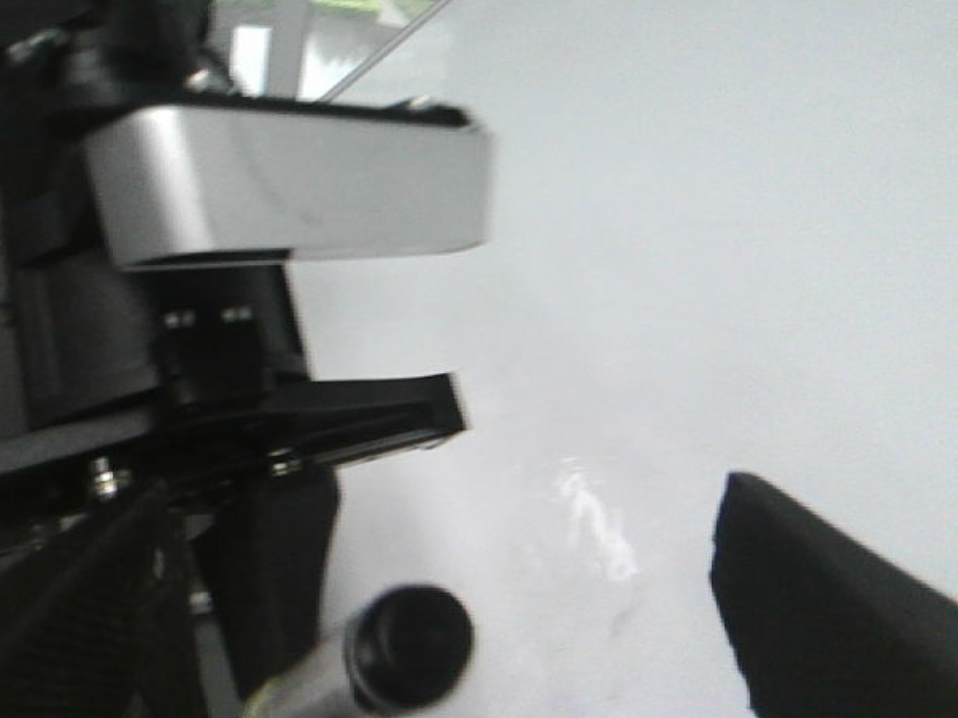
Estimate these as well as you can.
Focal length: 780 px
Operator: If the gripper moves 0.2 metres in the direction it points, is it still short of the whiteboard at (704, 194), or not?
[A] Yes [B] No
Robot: [A]
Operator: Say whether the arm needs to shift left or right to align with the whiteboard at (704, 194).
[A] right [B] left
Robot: [A]
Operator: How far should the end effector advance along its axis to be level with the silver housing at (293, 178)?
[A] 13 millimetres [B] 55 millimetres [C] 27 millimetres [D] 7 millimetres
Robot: [C]
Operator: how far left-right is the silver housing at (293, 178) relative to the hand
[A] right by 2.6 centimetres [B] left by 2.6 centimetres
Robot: [B]
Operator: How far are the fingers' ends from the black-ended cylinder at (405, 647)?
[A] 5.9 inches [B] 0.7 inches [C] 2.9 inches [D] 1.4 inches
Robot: [B]
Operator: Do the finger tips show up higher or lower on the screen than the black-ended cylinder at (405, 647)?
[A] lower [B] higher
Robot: [B]
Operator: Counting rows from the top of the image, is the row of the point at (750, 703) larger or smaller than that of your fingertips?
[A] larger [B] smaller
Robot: [A]
